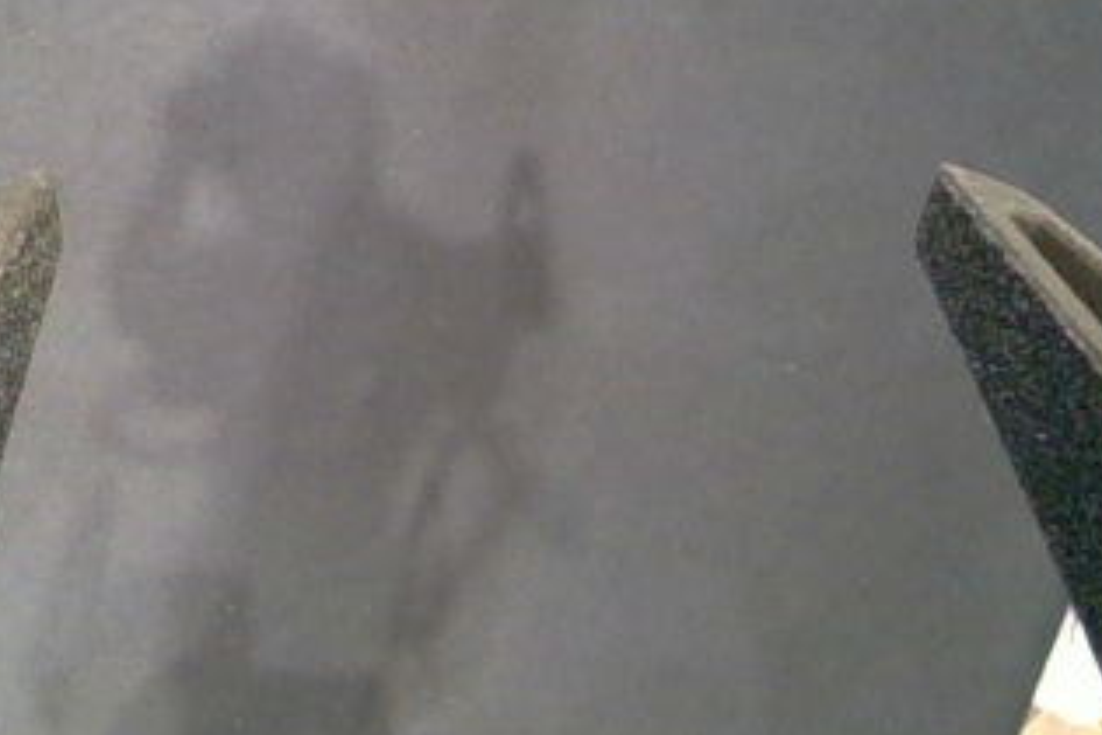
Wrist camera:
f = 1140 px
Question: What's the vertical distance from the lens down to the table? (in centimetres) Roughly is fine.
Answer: about 34 cm

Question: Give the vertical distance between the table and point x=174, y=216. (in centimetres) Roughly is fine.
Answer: about 0 cm

